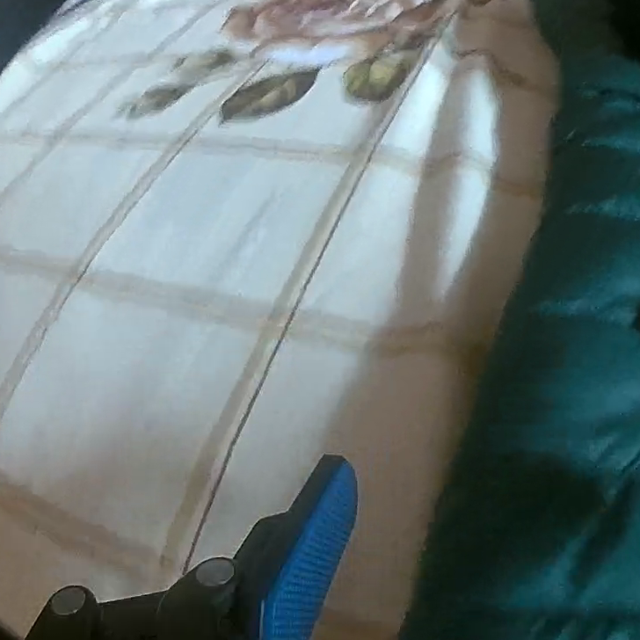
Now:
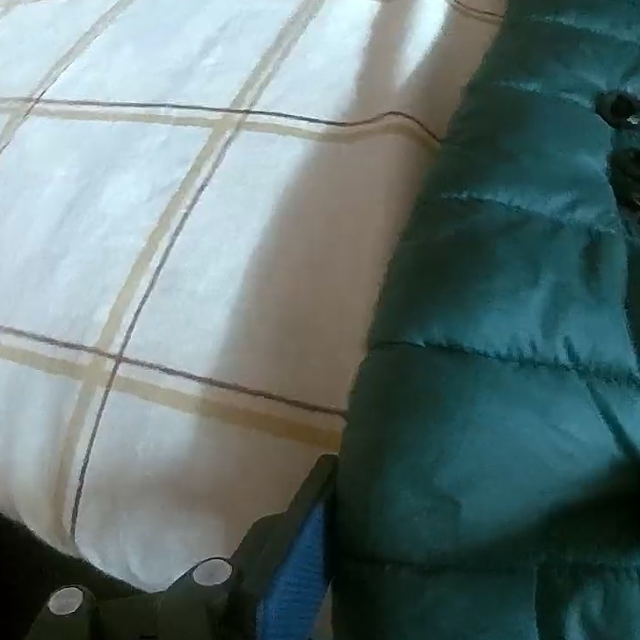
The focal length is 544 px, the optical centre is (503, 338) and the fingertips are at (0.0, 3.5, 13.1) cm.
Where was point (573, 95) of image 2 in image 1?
[614, 311]
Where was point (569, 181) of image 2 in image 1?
[606, 422]
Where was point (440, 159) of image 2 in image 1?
[481, 399]
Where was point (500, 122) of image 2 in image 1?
[541, 358]
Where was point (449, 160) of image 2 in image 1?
[490, 403]
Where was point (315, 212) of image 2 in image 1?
[362, 440]
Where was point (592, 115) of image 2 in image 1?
[631, 334]
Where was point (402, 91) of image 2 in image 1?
[444, 299]
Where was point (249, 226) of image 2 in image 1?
[299, 451]
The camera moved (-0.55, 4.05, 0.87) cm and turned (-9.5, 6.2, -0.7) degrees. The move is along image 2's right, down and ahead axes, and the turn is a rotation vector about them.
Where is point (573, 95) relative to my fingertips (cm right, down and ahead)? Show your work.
In image 1: (614, 311)
Lens distortion: too large to triangulate
Depth ≈ 15.6 cm
Right of the camera ≈ 2.2 cm
Down from the camera ≈ -7.5 cm
Offset = (right, down, depth) - fingertips = (2.2, -7.5, 15.6) - (0.0, 3.5, 13.1) = (2.2, -11.0, 2.5) cm
Between the fingers? no
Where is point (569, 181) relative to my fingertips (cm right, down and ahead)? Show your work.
In image 1: (606, 422)
Lens distortion: small
With the camera's turn undone = (606, 422) rotated by (9.5, -6.2, 0.7) degrees = (545, 331)
Disparity in y = 331 - 181 = 150 px
Pixels from centre = 331 - 338 = -7 px
Depth = (focal length · move down - pixels from centre · move ahead) / disparity = (544 · 4.05 - (-7) · 0.87) / 150 = (2203.2 - (-6.09)) / 150 = 2209.29 / 150 = 14.7 cm
Right of the camera ≈ 1.8 cm
Down from the camera ≈ -4.4 cm
Offset = (right, down, depth) - fingertips = (1.8, -4.4, 14.7) - (0.0, 3.5, 13.1) = (1.8, -7.9, 1.6) cm
Between the fingers? no
